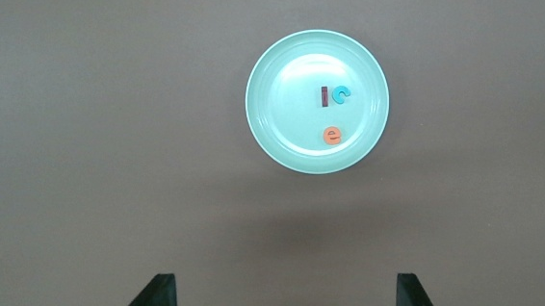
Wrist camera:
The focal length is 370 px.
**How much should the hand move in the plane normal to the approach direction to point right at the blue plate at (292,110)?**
left: 1.7 cm, up: 7.3 cm

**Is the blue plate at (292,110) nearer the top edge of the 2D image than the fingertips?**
yes

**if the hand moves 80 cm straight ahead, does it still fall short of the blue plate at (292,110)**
no

